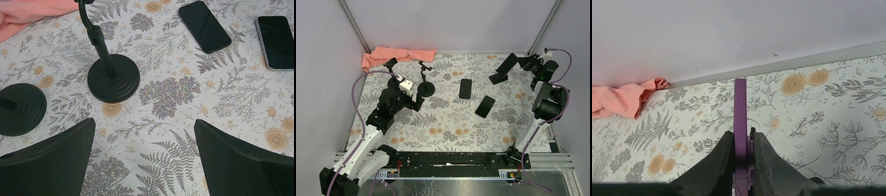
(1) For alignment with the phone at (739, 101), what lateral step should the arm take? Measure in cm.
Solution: Best guess: 0.3 centimeters to the left.
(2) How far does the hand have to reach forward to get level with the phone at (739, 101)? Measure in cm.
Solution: That'd be 2.0 centimeters.
